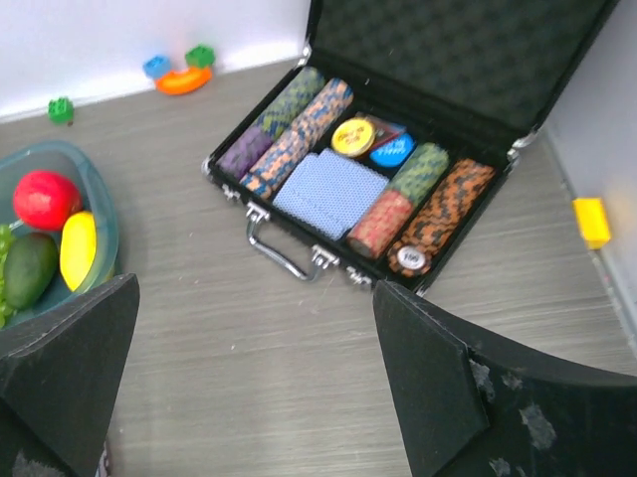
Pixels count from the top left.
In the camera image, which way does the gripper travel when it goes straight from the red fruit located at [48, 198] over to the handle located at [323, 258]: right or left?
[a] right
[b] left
a
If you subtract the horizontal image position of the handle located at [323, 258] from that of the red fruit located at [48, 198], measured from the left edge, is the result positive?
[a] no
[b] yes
a
